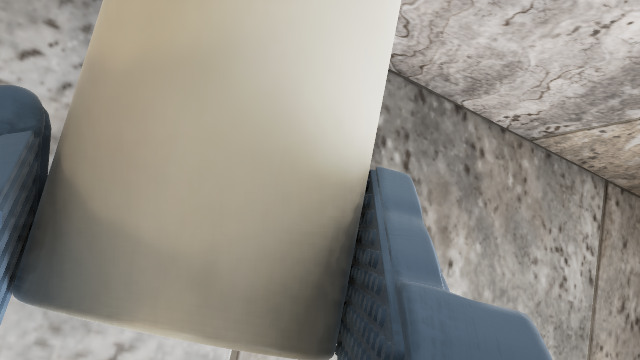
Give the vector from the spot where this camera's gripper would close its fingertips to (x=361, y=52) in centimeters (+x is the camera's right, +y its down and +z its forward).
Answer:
(0.1, -3.5, -2.8)

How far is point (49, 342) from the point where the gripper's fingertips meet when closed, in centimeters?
24.3

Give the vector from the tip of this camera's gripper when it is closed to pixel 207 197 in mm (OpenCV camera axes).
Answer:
(-25, -8, -47)

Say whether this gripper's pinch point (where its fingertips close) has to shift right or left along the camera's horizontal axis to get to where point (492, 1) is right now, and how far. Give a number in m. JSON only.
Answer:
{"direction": "right", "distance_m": 0.093}

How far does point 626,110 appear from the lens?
1.469 ft

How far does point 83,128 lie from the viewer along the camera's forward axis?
10.7cm

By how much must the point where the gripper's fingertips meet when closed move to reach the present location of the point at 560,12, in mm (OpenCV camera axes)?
(131, -107, 205)

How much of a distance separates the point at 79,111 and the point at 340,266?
0.055m

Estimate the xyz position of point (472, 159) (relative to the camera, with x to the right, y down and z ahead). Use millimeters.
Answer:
(125, -17, 499)

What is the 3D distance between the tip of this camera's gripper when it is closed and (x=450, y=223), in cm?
34.9

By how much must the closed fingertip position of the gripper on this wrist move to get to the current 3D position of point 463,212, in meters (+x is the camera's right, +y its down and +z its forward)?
(0.108, 0.015, 0.344)

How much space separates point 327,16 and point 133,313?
6.1 centimetres

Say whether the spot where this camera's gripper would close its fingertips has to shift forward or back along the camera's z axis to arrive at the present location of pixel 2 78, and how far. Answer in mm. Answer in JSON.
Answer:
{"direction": "forward", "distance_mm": 178}

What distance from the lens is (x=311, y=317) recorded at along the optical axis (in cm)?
10.6

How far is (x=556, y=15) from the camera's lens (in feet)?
1.157

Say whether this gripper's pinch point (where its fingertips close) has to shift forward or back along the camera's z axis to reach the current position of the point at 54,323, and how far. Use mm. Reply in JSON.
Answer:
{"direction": "forward", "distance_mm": 179}

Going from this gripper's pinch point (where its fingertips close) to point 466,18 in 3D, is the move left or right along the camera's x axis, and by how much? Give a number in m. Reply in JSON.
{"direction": "right", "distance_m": 0.083}

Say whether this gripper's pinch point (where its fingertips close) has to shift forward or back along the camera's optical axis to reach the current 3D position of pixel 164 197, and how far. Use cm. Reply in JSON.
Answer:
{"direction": "back", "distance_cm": 4.7}

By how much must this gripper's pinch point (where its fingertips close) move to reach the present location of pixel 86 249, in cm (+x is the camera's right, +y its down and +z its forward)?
(-4.4, 0.0, -4.7)
